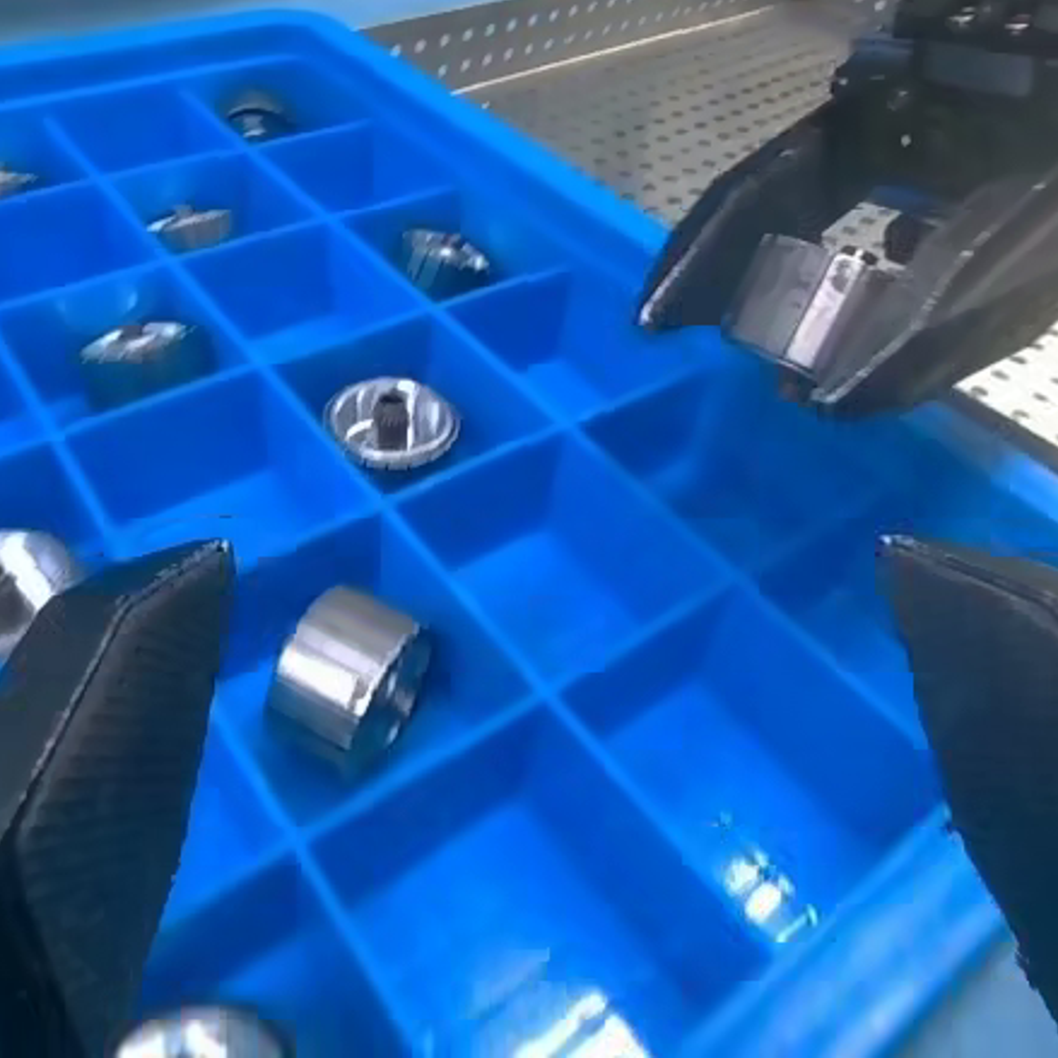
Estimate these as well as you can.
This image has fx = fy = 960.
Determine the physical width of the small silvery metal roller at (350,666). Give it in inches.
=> ~1.2 inches.
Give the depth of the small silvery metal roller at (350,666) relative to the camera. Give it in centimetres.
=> ~19.0 centimetres.
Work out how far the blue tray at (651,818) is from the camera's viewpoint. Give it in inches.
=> ~6.7 inches.
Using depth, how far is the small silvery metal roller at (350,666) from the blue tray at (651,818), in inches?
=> ~2.5 inches.
